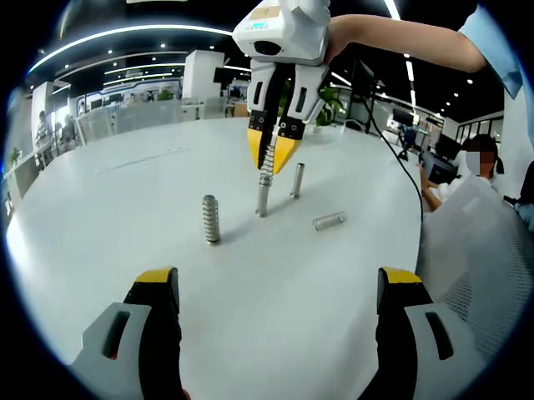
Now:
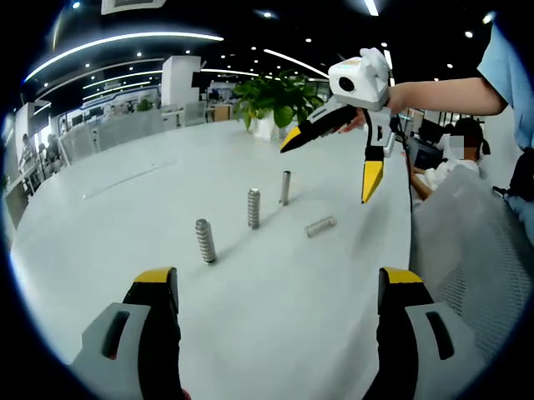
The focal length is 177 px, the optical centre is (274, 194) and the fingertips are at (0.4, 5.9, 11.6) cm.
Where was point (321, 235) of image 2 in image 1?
[329, 230]
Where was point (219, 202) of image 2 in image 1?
[229, 189]
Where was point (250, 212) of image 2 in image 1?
[259, 199]
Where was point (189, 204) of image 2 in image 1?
[198, 188]
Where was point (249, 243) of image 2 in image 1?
[256, 230]
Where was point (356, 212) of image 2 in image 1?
[366, 211]
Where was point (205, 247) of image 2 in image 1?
[210, 225]
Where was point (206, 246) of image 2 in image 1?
[211, 223]
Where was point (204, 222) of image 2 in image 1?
[211, 198]
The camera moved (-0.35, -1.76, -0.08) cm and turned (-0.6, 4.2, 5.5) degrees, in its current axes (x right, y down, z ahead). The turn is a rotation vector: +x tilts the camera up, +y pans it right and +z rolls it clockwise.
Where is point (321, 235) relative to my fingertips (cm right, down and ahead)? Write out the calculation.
In image 1: (329, 230)
Lens distortion: too large to triangulate
Estimated depth ~ 23.7 cm
Right of the camera ~ 6.5 cm
Down from the camera ~ 5.8 cm
Offset = (right, down, depth) - fingertips = (6.5, 5.8, 23.7) - (0.4, 5.9, 11.6) = (6.1, -0.1, 12.1) cm
If I closed now, would that point be between the fingertips? no
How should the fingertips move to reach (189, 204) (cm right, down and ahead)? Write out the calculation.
In image 1: (198, 188)
Lens distortion: too large to triangulate
Estimated depth ~ 27.8 cm
Right of the camera ~ -14.5 cm
Down from the camera ~ 1.8 cm
Offset = (right, down, depth) - fingertips = (-14.5, 1.8, 27.8) - (0.4, 5.9, 11.6) = (-14.9, -4.1, 16.2) cm
If I closed now, would that point be between the fingertips? no
